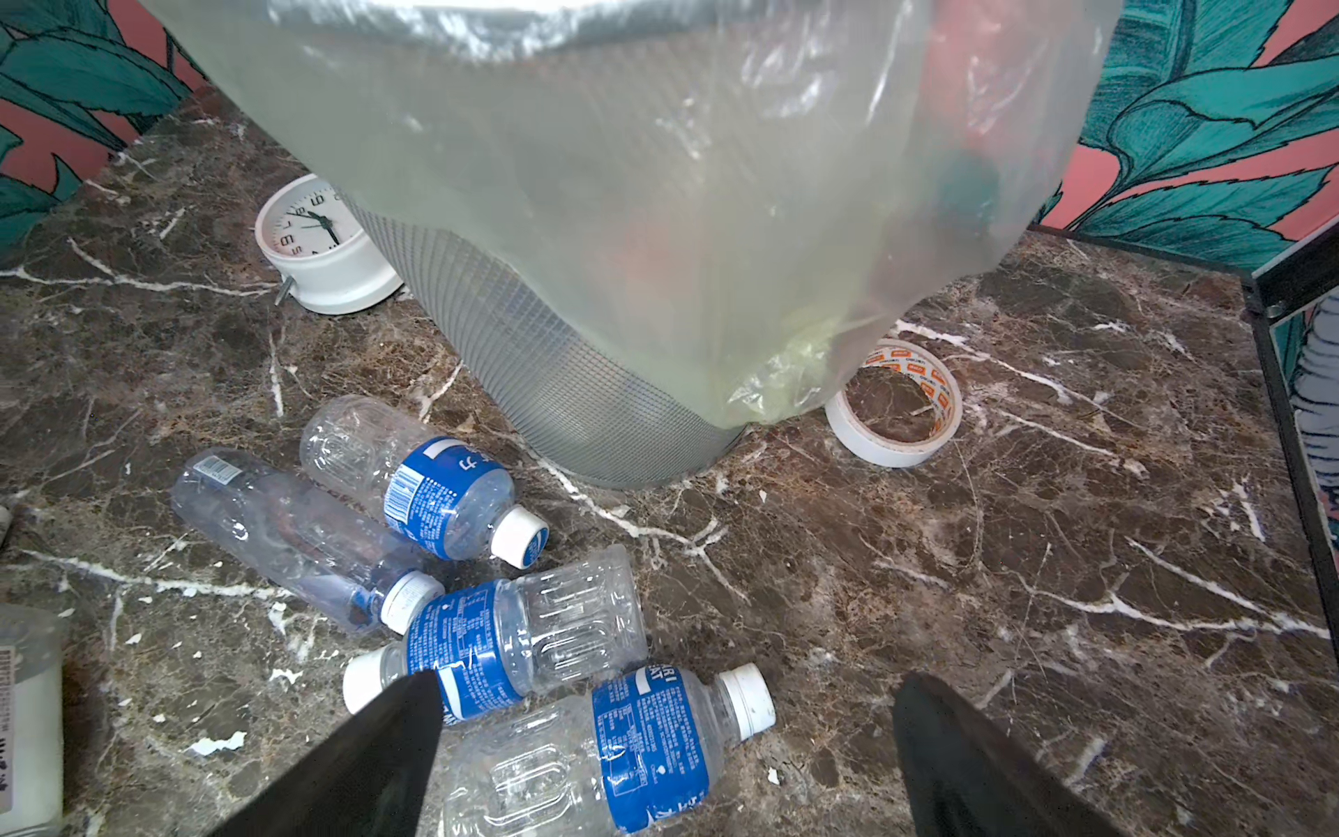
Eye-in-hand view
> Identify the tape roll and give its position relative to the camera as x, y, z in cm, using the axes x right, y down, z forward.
18.8, -5.3, 36.7
